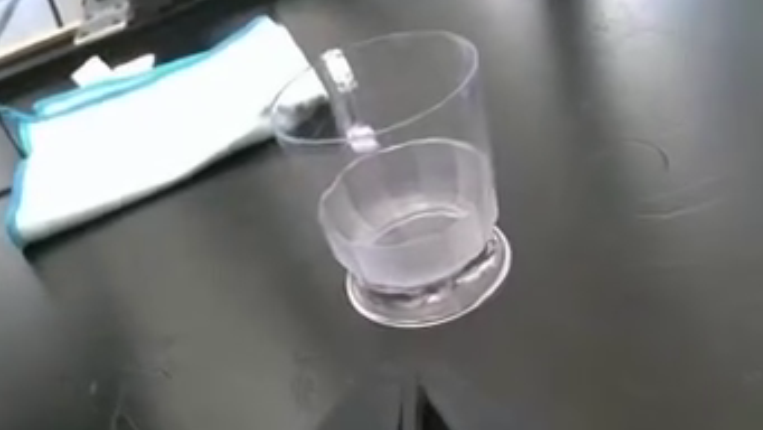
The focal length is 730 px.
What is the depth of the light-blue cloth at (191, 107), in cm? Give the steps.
Real size ≈ 19.6 cm
Edges: (14, 178), (305, 63)
Apparent size = √((305 − 14)² + (178 − 63)²) = 313 px
Distance = focal length × real size / apparent size = 730 × 19.6 / 313 = 45.7 cm
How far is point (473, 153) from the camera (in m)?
0.237
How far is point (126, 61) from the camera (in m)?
0.595
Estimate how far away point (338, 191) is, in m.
0.239
